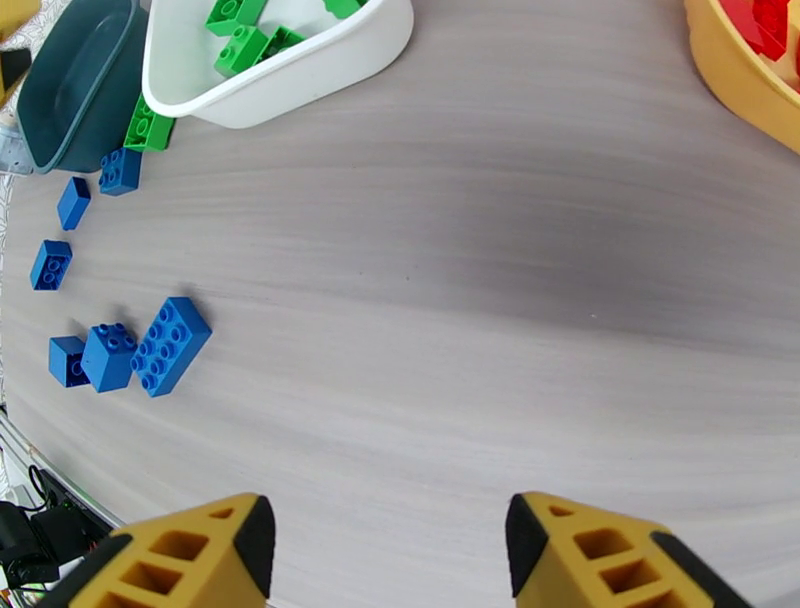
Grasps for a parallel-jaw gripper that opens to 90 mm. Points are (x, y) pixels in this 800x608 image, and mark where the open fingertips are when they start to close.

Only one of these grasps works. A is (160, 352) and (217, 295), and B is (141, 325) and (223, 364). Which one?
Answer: B

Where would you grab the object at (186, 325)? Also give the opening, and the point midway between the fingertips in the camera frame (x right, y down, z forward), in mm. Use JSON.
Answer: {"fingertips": [[152, 314], [192, 386]], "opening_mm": 59, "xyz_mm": [-149, 27, 246]}

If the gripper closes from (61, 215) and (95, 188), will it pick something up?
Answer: No

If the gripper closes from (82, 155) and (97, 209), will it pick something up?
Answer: No

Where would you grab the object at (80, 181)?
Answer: [[77, 164], [93, 217]]

